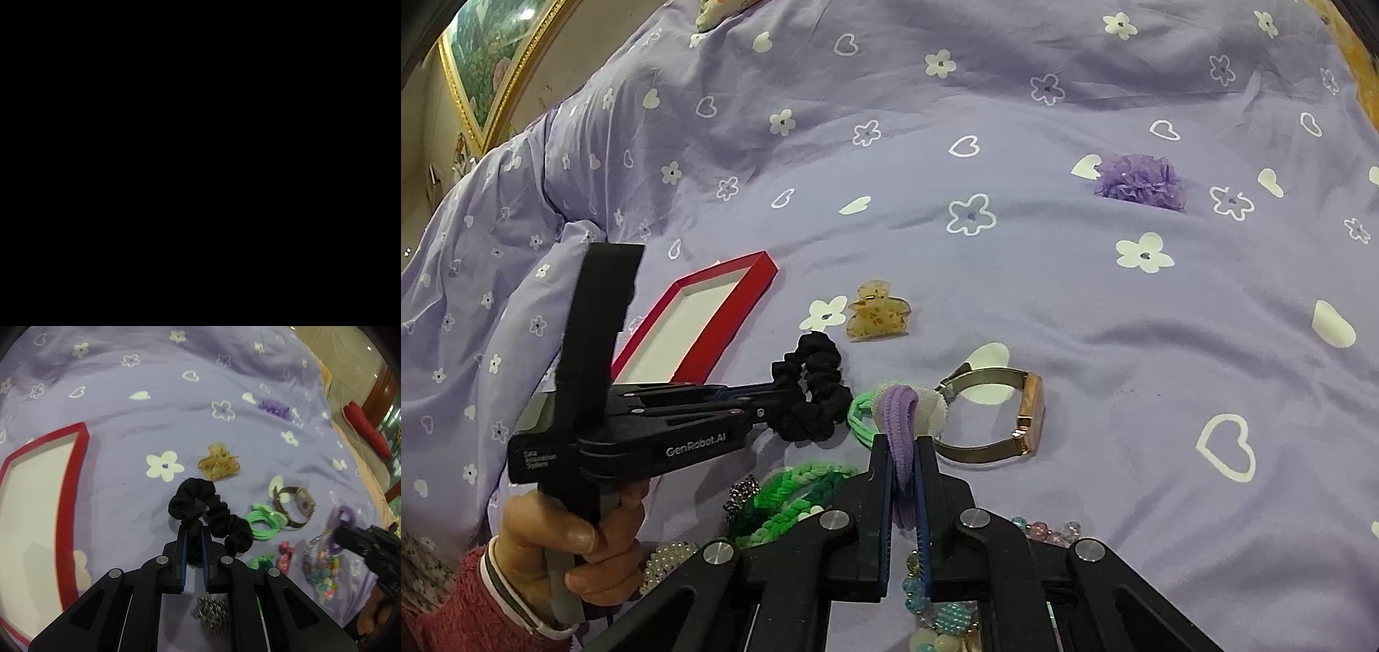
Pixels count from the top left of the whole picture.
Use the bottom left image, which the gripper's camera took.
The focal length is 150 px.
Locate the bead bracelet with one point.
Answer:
[318, 564]

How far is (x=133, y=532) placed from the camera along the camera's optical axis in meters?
0.128

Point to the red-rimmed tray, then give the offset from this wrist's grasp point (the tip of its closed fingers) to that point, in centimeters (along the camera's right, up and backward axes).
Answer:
[73, 486], offset (-12.7, 4.0, 0.4)

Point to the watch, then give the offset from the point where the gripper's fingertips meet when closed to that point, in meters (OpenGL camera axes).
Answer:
(295, 506), offset (0.135, 0.014, -0.041)

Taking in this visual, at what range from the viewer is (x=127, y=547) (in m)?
0.120

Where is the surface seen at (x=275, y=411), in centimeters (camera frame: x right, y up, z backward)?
(17.1, 16.5, -25.8)

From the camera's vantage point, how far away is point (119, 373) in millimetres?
228

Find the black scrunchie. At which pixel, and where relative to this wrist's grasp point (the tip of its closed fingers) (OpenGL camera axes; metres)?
[200, 501], offset (0.006, 0.026, -0.001)

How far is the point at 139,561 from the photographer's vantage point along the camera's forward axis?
0.116 m

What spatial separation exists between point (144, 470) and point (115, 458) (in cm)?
4.2

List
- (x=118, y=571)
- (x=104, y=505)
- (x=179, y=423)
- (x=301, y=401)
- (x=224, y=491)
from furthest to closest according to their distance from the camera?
(x=301, y=401) > (x=179, y=423) > (x=224, y=491) > (x=104, y=505) > (x=118, y=571)

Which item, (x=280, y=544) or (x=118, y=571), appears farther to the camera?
(x=280, y=544)

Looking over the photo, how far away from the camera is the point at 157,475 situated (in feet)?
0.527

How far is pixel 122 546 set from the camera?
12.0 cm

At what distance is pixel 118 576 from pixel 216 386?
0.363 m

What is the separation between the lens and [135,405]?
204 millimetres

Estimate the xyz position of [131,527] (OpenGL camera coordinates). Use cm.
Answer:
(-5.6, -3.2, -13.0)

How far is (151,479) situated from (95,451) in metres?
0.088

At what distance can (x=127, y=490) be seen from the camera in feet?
0.481

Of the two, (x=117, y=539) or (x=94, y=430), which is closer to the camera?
(x=117, y=539)

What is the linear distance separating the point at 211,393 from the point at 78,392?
0.269 metres
